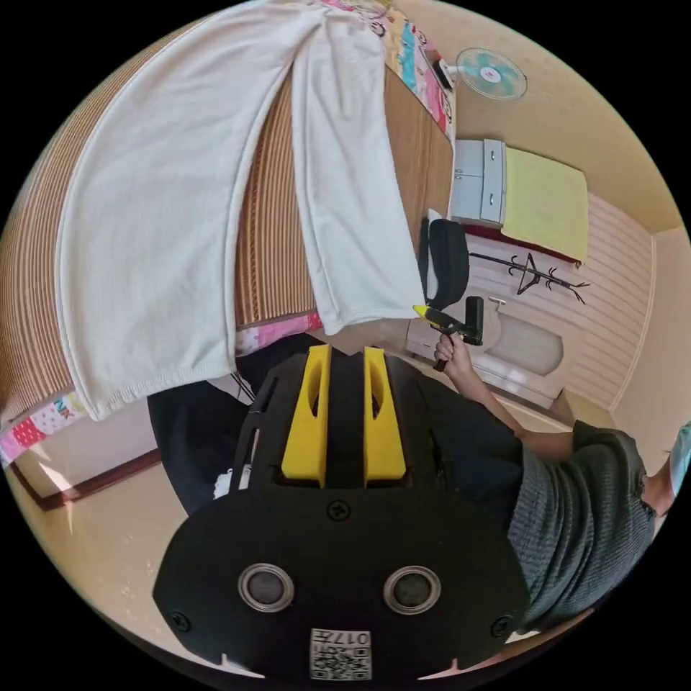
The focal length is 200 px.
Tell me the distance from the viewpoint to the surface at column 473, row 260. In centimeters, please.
Looks like 177.8cm.
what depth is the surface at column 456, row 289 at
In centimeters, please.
Looks like 72.7cm.
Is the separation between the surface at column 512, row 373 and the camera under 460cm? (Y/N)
Y
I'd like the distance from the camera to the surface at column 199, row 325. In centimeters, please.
Maybe 22.8cm.
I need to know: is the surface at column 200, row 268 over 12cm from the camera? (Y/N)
Y
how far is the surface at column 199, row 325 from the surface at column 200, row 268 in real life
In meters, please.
It's about 0.075m.
